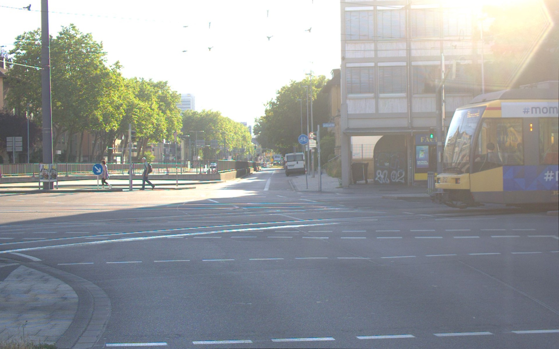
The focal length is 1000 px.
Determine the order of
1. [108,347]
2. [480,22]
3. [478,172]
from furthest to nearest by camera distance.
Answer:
[480,22] > [478,172] > [108,347]

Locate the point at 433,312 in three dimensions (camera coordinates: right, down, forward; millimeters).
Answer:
(1565, 1406, 9983)

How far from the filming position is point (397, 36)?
54933 mm

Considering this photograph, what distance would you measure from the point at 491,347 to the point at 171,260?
759 centimetres

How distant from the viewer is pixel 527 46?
48821mm

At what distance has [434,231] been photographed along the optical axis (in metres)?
20.1

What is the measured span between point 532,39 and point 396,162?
12.8m

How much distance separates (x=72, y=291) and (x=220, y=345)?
3801 millimetres

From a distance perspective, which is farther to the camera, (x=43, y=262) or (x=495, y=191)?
(x=495, y=191)

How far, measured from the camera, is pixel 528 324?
9.22 metres

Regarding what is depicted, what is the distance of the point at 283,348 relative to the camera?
8.08 metres

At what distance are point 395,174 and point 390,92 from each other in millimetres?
5647

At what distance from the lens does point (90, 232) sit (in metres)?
20.8

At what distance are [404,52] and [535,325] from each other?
46.7 metres

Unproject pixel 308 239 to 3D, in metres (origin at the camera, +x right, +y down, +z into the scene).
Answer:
(0.58, 1.27, 18.60)

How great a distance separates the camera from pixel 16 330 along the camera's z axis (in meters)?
8.78

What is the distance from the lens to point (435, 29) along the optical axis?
5473 cm

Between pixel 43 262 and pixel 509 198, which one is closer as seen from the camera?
pixel 43 262

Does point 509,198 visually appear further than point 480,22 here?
No

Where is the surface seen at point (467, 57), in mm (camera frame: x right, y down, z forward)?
(10396, -6162, 54625)

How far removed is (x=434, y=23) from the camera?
54.7m

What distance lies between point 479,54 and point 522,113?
96.3 ft

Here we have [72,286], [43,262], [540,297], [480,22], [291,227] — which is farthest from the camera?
[480,22]
